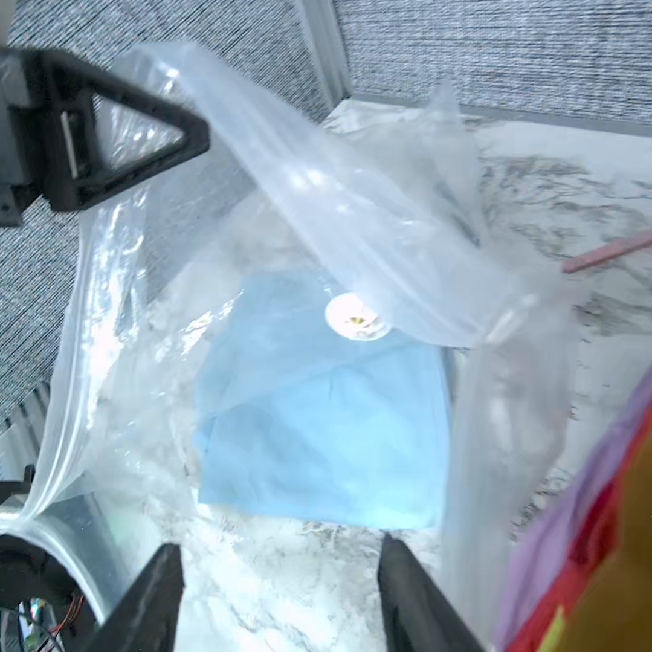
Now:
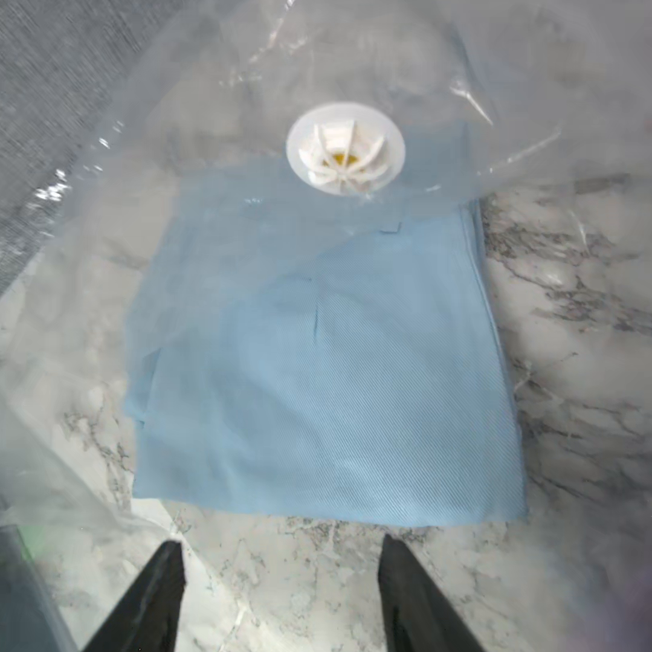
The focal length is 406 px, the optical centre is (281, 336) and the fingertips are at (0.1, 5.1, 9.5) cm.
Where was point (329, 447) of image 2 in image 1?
[335, 474]
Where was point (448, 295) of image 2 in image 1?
[422, 381]
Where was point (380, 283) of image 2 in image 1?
[376, 364]
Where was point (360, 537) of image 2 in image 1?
[353, 539]
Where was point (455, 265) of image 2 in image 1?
[428, 363]
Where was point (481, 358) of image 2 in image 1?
[439, 417]
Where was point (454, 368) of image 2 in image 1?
[421, 423]
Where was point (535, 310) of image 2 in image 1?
[483, 389]
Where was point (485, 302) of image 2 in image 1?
[445, 388]
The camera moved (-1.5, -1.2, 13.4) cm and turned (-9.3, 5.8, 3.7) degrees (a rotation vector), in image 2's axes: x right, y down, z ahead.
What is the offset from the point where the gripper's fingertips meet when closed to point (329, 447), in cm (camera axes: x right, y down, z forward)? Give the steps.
Match in image 1: (335, 474)
Lens distortion: small, but non-square pixels can throw off triangulation
Depth ~ 25.7 cm
Right of the camera ~ 3.1 cm
Down from the camera ~ 6.5 cm
From the fingertips = (right, down, depth) - fingertips = (3.1, 6.5, 25.7) - (0.1, 5.1, 9.5) = (3.0, 1.4, 16.2) cm
Would closing now pinch that exact spot? no
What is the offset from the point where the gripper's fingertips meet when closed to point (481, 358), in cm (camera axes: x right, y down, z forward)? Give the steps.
Match in image 1: (439, 417)
Lens distortion: small
With the camera's turn undone = (439, 417) rotated by (9.3, -5.8, -3.7) degrees = (394, 340)
Shift in x = 394 - 481 = -87 px
Pixels from centre = 394 - 281 = 113 px
Depth = (focal length * move right - pixels from centre * move ahead) / shift = (406 * (-1.5) - 113 * 13.4) / (-87) = (-609 - 1514.2) / (-87) = -2123.2 / (-87) = 24.4 cm
Right of the camera = (x - centre x) * depth / focal length = (481 - 281) * 24.4 / 406 = 12.0 cm
Down from the camera = (y - centre y) * depth / focal length = (358 - 336) * 24.4 / 406 = 1.3 cm
From the fingertips = (right, down, depth) - fingertips = (12.0, 1.3, 24.4) - (0.1, 5.1, 9.5) = (11.9, -3.8, 14.9) cm
Would closing now pinch that exact spot? no
